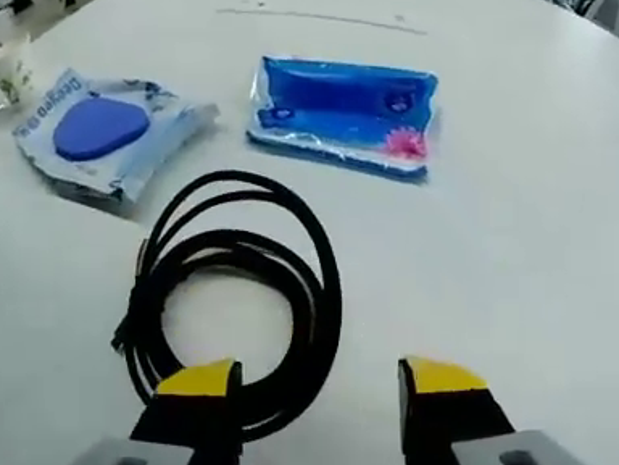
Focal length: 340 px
Input: If the blue-disc packet near (103, 136) slid into the blue pouch, which way would the blue pouch get knocked from the camera's view, left or right?
1. left
2. right
Output: 2
Input: In the image, which direction should the blue pouch be nudged to increase its distance from the blue-disc packet near (103, 136), left or right?
1. left
2. right
Output: 2
